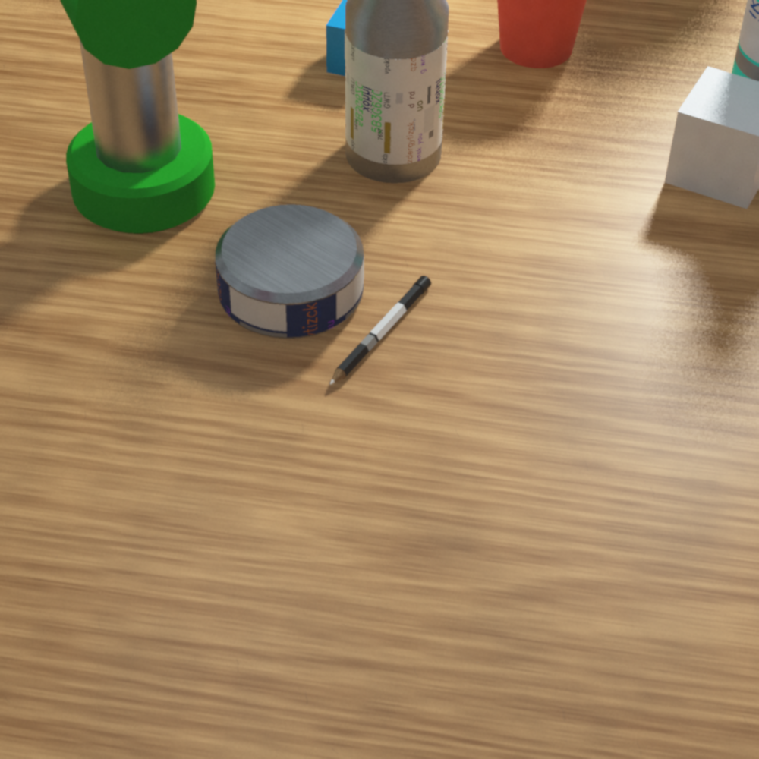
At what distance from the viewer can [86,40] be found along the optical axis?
810 mm

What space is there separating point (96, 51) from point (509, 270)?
27.0 centimetres

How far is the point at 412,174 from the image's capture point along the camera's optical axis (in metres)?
0.95

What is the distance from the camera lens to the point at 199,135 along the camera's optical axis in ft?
3.04

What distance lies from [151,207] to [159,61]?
0.10m

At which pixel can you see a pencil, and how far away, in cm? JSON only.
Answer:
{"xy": [381, 329], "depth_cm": 84.8}

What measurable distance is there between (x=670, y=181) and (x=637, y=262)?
8.2 centimetres

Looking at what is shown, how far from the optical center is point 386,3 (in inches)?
34.22

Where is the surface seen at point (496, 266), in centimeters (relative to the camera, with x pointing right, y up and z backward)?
(7.0, 6.8, -89.8)

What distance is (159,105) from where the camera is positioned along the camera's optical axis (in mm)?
873

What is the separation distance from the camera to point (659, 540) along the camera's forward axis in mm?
754

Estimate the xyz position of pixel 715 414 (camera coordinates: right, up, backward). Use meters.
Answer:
(0.183, -0.019, -0.816)

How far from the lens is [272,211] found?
34.47 inches

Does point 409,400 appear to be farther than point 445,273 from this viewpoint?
No

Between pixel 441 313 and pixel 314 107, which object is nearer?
pixel 441 313

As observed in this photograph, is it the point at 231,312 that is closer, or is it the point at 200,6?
the point at 231,312

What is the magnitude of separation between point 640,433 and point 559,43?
1.126ft

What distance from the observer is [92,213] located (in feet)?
2.98
